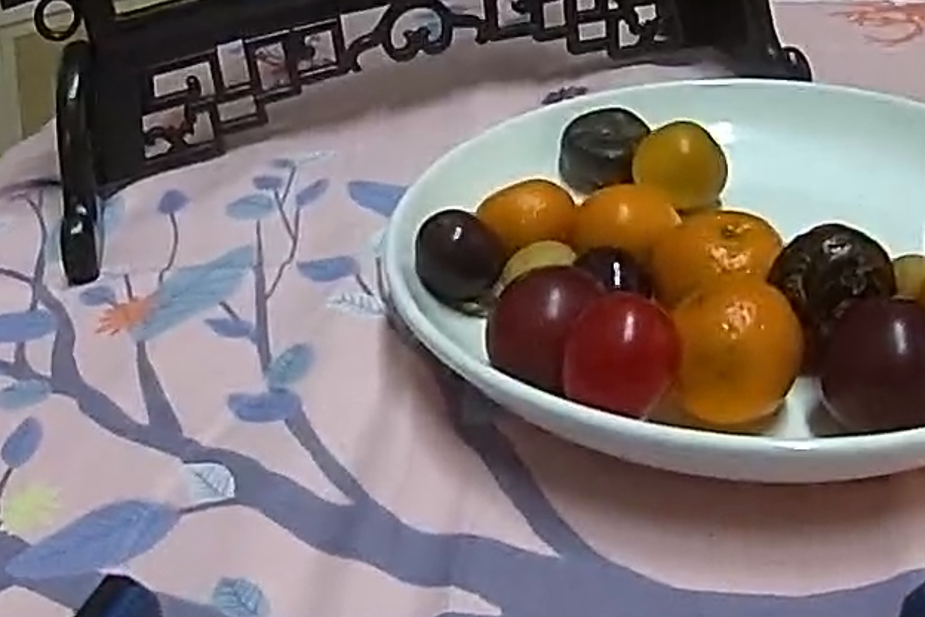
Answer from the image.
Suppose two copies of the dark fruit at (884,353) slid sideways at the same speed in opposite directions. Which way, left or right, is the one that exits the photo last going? left
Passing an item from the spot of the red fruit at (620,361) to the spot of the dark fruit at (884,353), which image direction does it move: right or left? right
